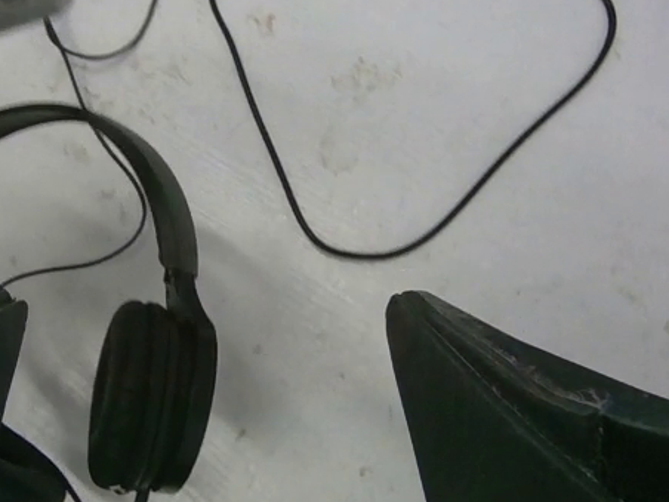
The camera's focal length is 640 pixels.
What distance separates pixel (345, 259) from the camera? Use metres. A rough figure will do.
0.34 m
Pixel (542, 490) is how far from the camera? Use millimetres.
88 mm
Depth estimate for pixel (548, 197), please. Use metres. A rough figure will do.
0.34 m
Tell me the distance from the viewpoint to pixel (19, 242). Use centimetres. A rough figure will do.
35 cm
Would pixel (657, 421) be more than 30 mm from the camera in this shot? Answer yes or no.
yes
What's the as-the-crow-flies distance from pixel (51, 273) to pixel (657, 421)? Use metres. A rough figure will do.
0.33 m
